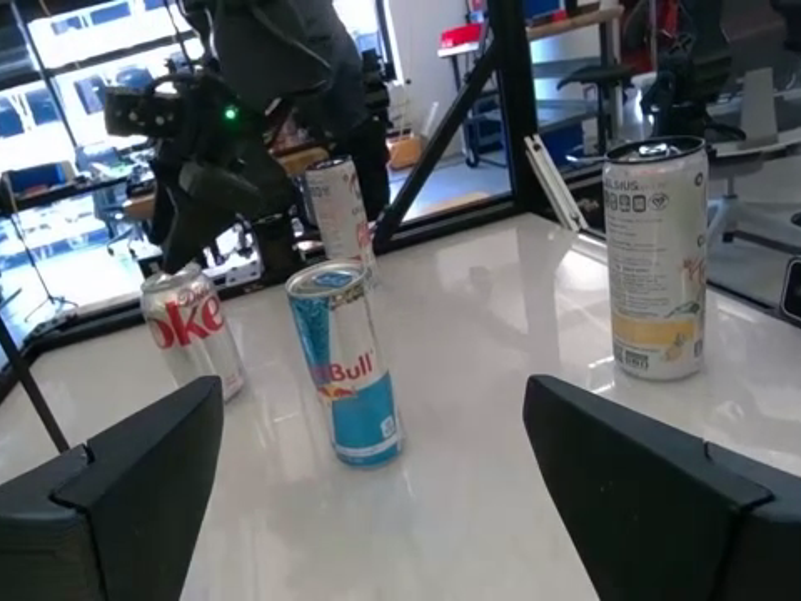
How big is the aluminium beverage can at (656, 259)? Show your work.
Actual span ≈ 16.2 cm
Edges: (656, 139), (656, 379)
Span in pixels = 379 − 139 = 240 px
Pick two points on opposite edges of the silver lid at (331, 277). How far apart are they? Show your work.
Actual span ≈ 5.0 cm
Edges: (289, 291), (363, 267)
Span in pixels = √((363 − 289)² + (291 − 267)²) = 78 px
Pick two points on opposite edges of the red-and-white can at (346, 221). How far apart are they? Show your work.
Actual span ≈ 5.5 cm
Edges: (320, 227), (365, 217)
Span in pixels = √((365 − 320)² + (227 − 217)²) = 46 px
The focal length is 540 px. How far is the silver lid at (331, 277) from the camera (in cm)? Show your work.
Depth = focal length × actual span / span in pixels = 540 × 5.0 / 78 = 34.6 cm
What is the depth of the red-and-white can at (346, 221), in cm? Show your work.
Depth = focal length × actual span / span in pixels = 540 × 5.5 / 46 = 64.6 cm
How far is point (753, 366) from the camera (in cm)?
37.0
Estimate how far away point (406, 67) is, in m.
4.088
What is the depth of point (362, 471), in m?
0.378
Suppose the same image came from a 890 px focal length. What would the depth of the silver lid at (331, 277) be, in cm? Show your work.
Depth = focal length × actual span / span in pixels = 890 × 5.0 / 78 = 57.1 cm
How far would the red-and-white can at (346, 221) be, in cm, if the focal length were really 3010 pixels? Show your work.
Depth = focal length × actual span / span in pixels = 3010 × 5.5 / 46 = 359.9 cm
